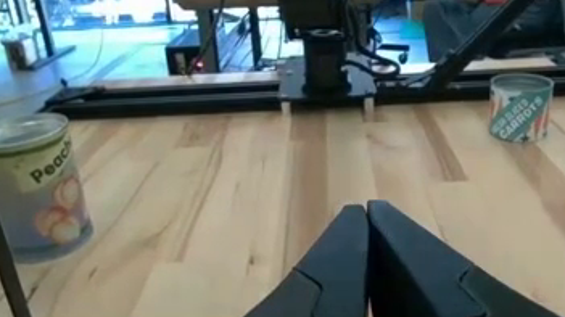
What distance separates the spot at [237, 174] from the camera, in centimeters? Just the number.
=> 52.9
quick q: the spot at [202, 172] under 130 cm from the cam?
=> yes
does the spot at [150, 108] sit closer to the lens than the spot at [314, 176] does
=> no
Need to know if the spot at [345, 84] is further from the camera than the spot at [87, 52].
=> no
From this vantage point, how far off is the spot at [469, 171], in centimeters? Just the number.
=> 49.6
